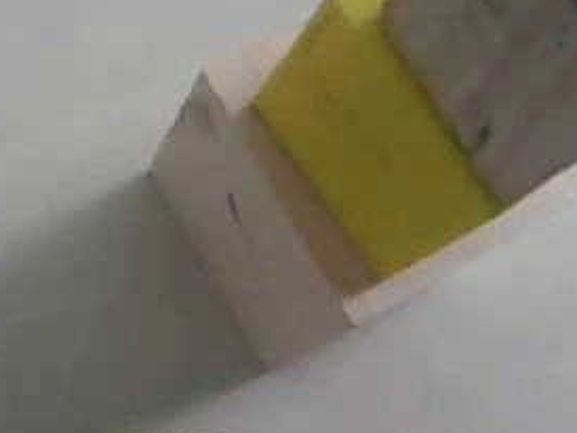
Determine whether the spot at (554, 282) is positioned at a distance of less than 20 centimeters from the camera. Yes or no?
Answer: No
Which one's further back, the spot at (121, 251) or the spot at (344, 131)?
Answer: The spot at (121, 251)
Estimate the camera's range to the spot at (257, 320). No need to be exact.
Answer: 33 centimeters
